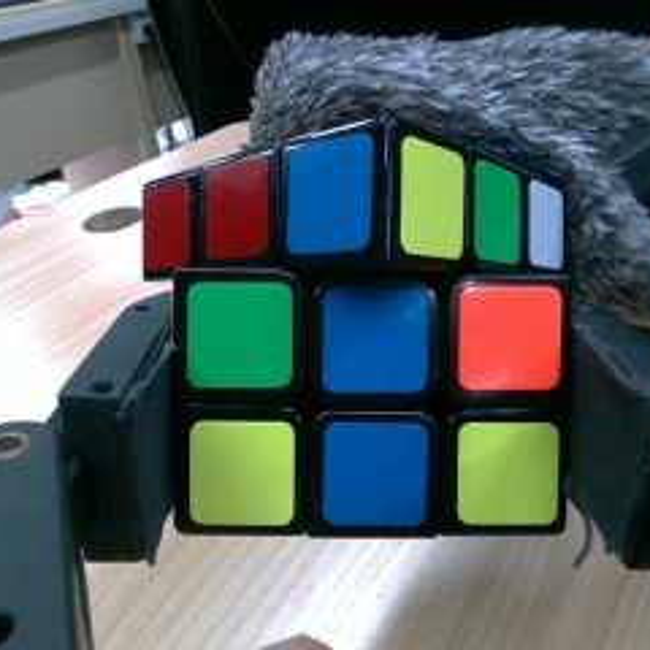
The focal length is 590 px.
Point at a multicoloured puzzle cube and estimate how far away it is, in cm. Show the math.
Position in the image: (353, 245)
Endpoints: (357, 125), (357, 534)
Span in pixels = 534 − 125 = 409 px
Actual span ≈ 6.0 cm
Depth = focal length × actual span ÷ span in pixels = 590 × 6.0 ÷ 409 = 8.7 cm
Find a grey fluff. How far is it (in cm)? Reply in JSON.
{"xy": [543, 93], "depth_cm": 12.2}
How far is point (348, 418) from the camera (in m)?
0.089
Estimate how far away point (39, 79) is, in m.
1.540
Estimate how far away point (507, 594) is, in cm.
18.1
